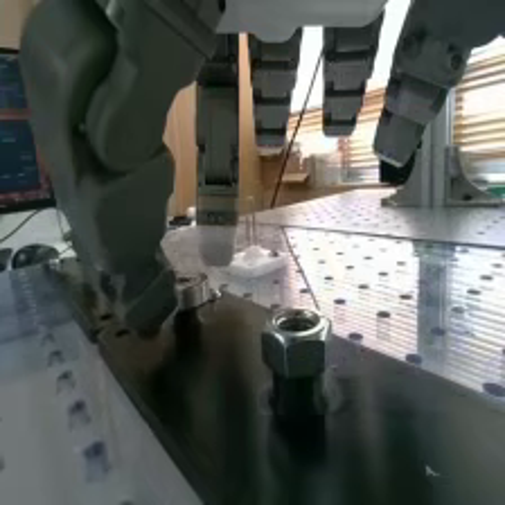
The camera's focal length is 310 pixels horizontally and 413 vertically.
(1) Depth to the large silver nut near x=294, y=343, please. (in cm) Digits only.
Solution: 8.2
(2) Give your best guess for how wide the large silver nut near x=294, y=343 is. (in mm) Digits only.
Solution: 17
